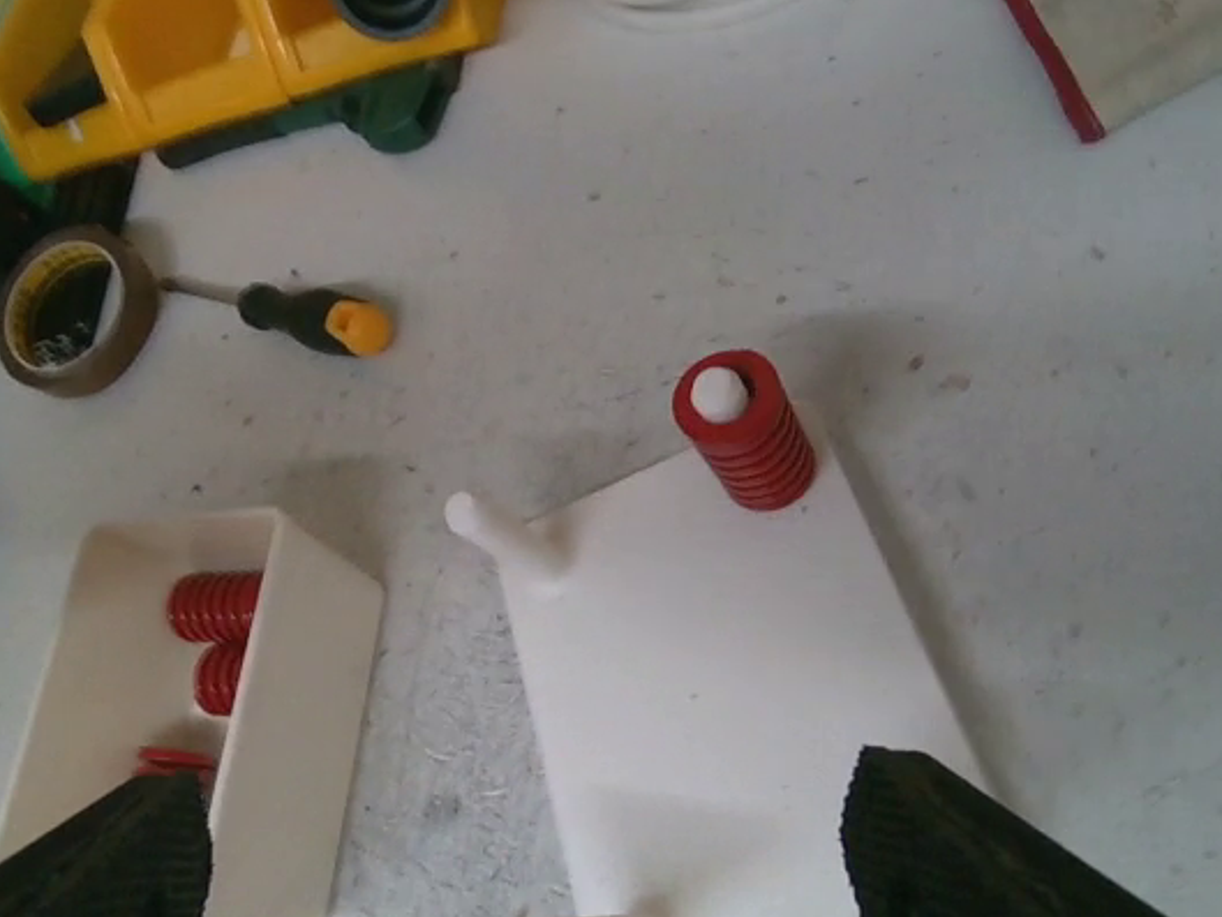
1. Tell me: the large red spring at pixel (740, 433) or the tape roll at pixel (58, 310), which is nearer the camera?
the large red spring
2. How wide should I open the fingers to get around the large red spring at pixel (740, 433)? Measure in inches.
around 1.1 inches
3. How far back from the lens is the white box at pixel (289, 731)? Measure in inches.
around 11.9 inches
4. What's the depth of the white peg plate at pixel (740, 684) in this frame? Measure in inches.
around 10.5 inches
